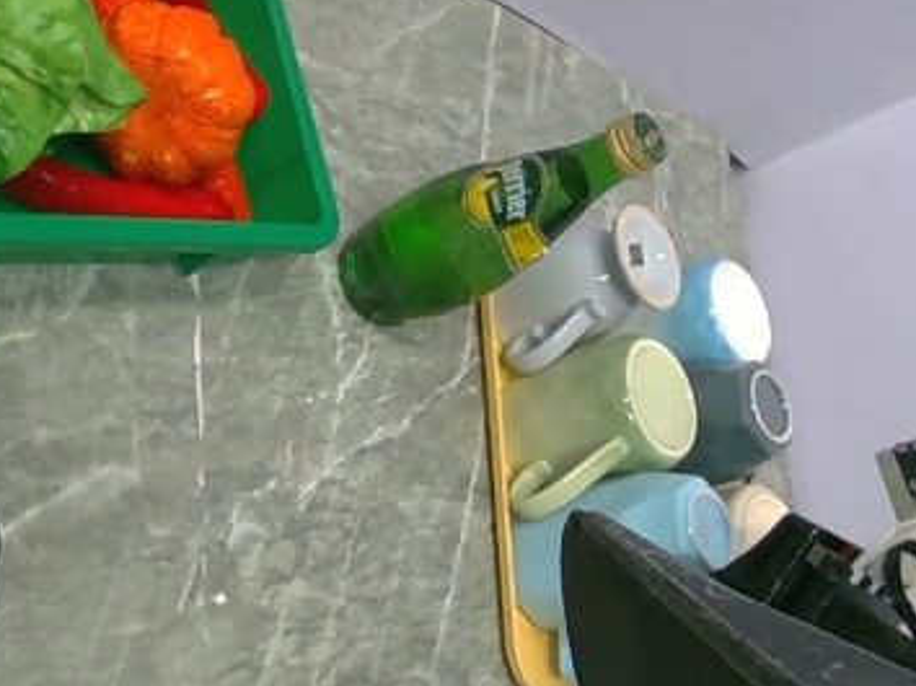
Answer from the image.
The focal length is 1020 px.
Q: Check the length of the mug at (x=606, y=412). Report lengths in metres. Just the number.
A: 0.115
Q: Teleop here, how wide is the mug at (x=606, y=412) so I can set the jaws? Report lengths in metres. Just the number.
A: 0.075
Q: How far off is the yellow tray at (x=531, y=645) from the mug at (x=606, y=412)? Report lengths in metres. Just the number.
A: 0.143
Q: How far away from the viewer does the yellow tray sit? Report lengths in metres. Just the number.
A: 0.592
